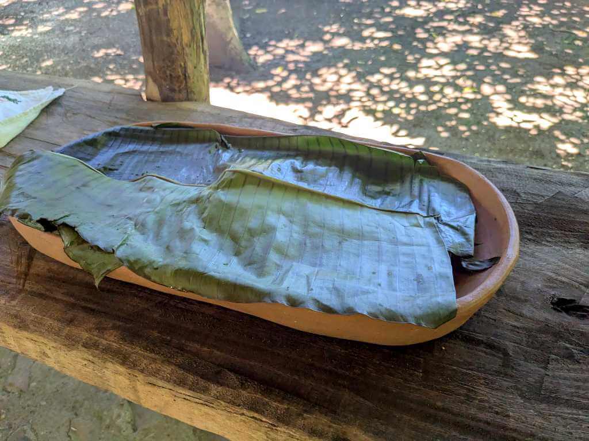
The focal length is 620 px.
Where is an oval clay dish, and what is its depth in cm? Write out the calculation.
Position in the image: (363, 325)
Opposite edges: (34, 248), (515, 259)
Apparent size = √((515 − 34)² + (259 − 248)²) = 481 px
Real size ≈ 53.0 cm
Depth = focal length × real size / apparent size = 620 × 53.0 / 481 = 68.3 cm
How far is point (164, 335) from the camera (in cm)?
72.0
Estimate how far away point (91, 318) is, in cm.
73.8
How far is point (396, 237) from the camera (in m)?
0.710
